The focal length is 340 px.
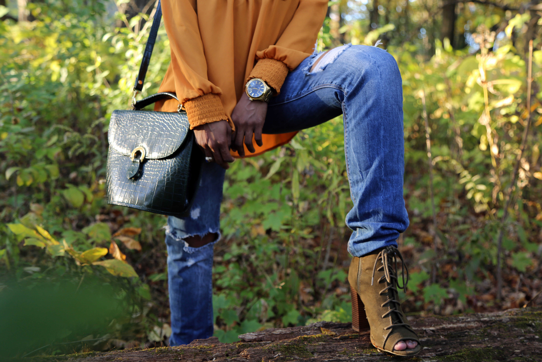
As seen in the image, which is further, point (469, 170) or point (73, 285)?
point (469, 170)

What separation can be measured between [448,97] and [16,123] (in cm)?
383

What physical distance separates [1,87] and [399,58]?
4.01 metres

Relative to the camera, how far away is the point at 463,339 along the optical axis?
1354mm

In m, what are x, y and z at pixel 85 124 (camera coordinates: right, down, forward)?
(-2.04, -0.62, 3.69)

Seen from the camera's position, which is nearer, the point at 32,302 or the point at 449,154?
the point at 32,302

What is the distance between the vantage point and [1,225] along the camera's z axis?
2271mm

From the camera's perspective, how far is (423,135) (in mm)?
4289

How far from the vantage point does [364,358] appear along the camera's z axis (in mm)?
1178

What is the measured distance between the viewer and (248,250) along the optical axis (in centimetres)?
247

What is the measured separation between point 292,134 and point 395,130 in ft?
1.90

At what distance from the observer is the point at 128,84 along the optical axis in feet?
7.84

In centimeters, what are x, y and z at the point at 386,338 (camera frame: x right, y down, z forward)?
(39, 53, 114)

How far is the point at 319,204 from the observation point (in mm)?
2293

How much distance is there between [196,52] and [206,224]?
737 millimetres

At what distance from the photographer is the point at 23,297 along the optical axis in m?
0.52

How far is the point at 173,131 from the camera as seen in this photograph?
4.32ft

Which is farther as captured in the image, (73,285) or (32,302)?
(73,285)

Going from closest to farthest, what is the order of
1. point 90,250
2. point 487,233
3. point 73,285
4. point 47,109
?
point 73,285, point 90,250, point 487,233, point 47,109

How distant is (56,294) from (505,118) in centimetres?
316

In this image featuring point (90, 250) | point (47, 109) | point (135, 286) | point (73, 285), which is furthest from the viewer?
point (47, 109)

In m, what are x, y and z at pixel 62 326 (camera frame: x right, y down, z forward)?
(-0.35, 0.24, 0.56)

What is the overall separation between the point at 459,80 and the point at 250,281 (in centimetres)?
342
